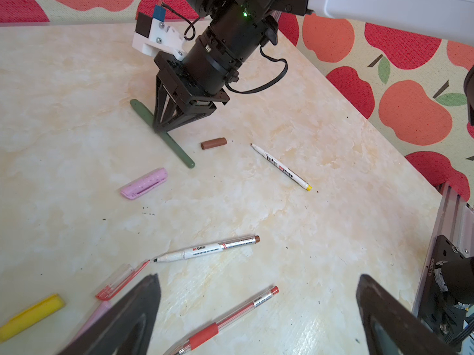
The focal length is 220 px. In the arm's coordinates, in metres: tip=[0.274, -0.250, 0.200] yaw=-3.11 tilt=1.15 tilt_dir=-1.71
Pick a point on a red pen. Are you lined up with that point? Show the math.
Red pen: pixel (194, 342)
Going straight down, the gripper lands at: (193, 318)
Error right in the picture ≈ 0.002 m
Error up in the picture ≈ -0.019 m
Picture right, in the arm's axes = (cos(yaw), sin(yaw)) = (cos(-3.11), sin(-3.11)) = (-1.000, -0.032)
Picture up, in the arm's axes = (-sin(yaw), cos(yaw)) = (0.032, -1.000)
Move = error right × picture right + error up × picture up = 0.002 × (-1.000, -0.032) + (-0.019) × (0.032, -1.000) = (-0.003, 0.019) m
Target = tip + move = (0.274, -0.250) + (-0.003, 0.019) = (0.271, -0.231) m
Length of the move = √((-0.003)² + 0.019²) = 0.019 m
Lined up (within 0.02 m)? 0.019 < 0.02, so yes
